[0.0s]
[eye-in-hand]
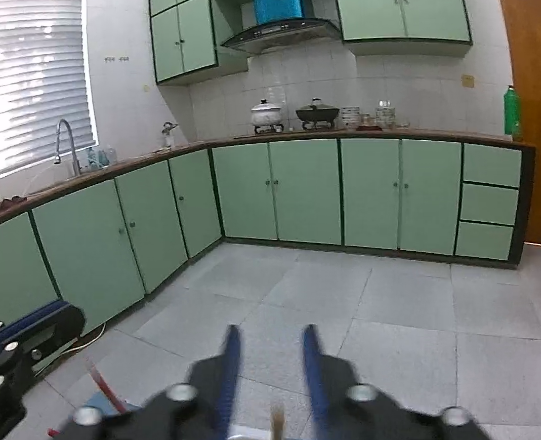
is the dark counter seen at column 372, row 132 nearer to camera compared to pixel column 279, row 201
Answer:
yes
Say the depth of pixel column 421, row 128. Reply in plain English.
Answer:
In camera coordinates, pixel column 421, row 128 has a depth of 1.85 m.
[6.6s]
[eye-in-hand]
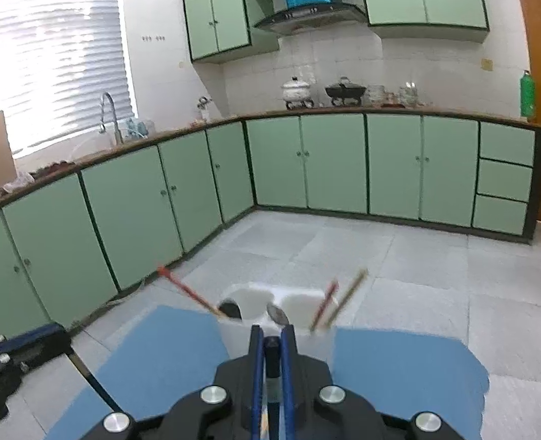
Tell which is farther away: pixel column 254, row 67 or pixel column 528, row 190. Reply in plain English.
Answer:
In terms of distance to the camera, between pixel column 254, row 67 and pixel column 528, row 190 the larger belongs to pixel column 254, row 67.
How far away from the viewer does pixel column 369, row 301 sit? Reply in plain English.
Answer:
As far as I can tell, pixel column 369, row 301 is 1.29 m from the camera.
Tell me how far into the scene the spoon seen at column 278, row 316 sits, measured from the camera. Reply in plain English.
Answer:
The scene depth at the spoon seen at column 278, row 316 is 0.35 m.
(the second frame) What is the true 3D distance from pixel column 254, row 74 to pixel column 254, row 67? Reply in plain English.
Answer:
Taking depth into account, pixel column 254, row 74 and pixel column 254, row 67 are 0.07 m apart.
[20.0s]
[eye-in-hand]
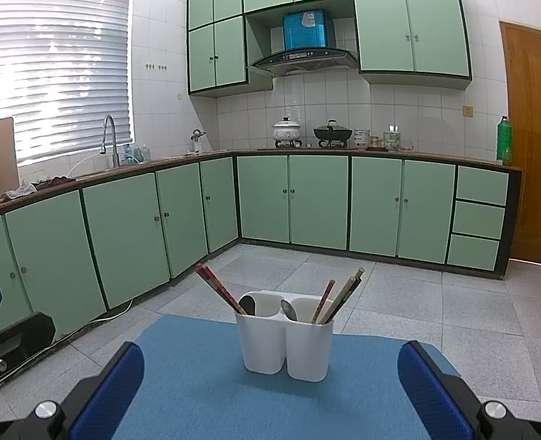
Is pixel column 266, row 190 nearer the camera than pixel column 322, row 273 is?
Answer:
no
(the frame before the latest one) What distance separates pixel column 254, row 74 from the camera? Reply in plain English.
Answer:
Relative to the camera, pixel column 254, row 74 sits at a depth of 2.61 m.
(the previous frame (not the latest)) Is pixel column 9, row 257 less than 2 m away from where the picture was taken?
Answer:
yes
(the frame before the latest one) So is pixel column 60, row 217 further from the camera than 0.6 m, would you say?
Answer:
yes
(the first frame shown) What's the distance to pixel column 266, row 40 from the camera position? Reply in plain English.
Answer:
Relative to the camera, pixel column 266, row 40 sits at a depth of 1.89 m.
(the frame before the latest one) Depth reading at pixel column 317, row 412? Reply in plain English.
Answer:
The depth of pixel column 317, row 412 is 0.07 m.
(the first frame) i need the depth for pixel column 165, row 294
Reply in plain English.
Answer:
Pixel column 165, row 294 sits 1.70 m from the camera.
